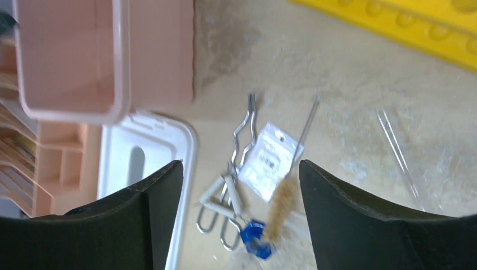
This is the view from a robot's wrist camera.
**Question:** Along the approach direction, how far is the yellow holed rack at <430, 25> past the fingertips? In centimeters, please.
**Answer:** 14.3 centimeters

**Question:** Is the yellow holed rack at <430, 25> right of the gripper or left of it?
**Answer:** right

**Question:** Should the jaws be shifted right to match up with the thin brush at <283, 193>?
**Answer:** yep

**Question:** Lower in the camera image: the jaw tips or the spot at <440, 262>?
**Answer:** the spot at <440, 262>

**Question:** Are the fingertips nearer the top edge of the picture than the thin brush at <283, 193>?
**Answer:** yep

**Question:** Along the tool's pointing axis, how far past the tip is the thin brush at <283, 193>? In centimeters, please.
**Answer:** 5.8 centimeters

